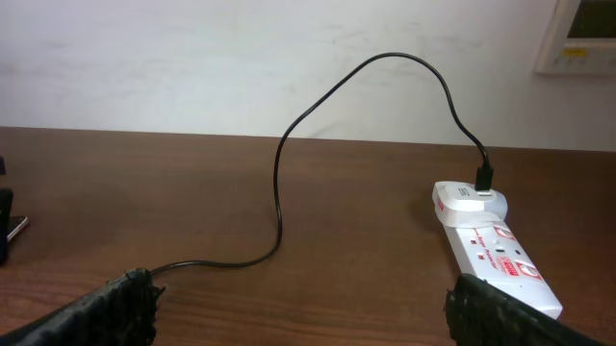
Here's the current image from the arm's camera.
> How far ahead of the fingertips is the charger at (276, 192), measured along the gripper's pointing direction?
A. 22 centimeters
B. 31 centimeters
B.
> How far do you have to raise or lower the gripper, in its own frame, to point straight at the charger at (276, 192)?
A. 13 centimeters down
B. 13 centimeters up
A.
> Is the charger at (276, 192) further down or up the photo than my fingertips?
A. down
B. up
B.
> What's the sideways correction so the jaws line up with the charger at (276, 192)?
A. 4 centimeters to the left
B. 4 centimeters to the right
A.
